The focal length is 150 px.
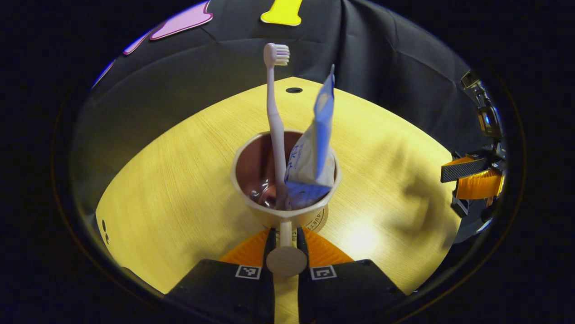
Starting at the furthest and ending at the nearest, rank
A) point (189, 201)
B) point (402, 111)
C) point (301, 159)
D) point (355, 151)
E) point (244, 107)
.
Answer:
point (402, 111), point (244, 107), point (355, 151), point (189, 201), point (301, 159)

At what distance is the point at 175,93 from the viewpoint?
0.264 m

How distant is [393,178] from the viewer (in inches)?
8.48

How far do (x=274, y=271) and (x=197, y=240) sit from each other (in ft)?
0.563

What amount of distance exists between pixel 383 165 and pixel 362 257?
18.8cm

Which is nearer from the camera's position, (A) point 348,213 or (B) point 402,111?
(A) point 348,213

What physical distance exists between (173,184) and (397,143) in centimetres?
49.3

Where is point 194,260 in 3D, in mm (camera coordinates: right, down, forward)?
(-142, 168, 135)

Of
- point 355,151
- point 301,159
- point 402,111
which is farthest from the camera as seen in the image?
point 402,111

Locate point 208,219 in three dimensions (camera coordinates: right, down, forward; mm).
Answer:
(-120, 99, 180)

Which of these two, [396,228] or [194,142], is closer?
[396,228]

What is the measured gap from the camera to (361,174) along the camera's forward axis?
226 millimetres

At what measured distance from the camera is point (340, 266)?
0.195 ft

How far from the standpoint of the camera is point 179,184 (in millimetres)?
217

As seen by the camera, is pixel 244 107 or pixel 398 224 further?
pixel 244 107

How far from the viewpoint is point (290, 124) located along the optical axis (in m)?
0.309

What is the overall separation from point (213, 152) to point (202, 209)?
5.13 inches

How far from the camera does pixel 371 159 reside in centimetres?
24.4

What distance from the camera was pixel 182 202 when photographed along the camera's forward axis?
195 mm

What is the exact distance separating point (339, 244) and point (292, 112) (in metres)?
0.323

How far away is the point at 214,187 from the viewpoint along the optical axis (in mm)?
212

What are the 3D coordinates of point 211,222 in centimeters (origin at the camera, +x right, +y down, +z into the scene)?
(-11.3, 10.2, 17.8)

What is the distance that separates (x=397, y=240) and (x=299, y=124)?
321mm
